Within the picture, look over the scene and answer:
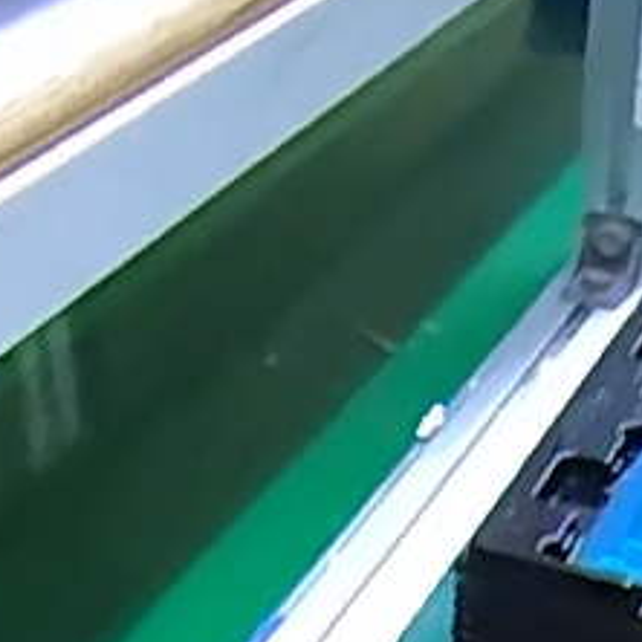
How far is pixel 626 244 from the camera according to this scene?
0.79m

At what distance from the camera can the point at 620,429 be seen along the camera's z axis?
57.8cm

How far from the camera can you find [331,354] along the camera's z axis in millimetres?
740

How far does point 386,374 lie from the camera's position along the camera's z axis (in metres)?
0.75

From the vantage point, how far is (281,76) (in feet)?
2.40

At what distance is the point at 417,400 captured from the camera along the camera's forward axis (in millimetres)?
758

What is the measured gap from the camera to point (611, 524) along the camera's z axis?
54.2 centimetres

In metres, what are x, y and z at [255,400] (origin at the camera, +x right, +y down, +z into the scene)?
(-0.030, 0.037, 0.757)

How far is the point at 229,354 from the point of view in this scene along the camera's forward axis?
2.474ft

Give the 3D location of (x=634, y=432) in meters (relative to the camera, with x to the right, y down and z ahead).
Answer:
(0.107, 0.038, 0.579)

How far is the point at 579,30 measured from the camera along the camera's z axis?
2.542 feet
